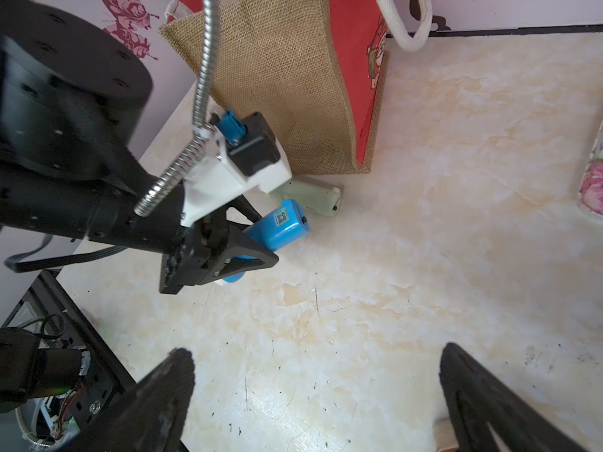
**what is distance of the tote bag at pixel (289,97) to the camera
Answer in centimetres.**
About 30.3 centimetres.

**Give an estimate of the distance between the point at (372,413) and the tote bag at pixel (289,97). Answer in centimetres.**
34.7 centimetres

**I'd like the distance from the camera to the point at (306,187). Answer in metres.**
Looks like 0.378 metres.

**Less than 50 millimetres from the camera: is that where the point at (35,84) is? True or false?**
False.

